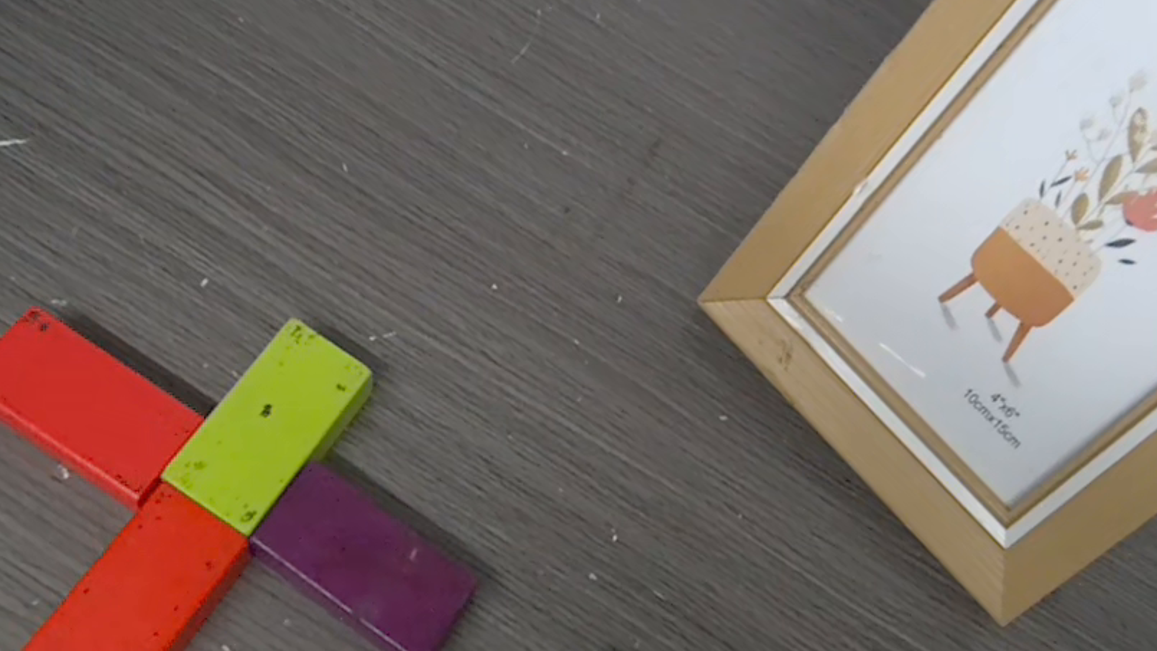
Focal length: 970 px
the purple block at [332, 542] span	60 millimeters
the lime green building block at [303, 387] est. width	30 millimeters
depth at the lime green building block at [303, 387]	284 millimeters
the lime green building block at [303, 387] len	57 millimeters
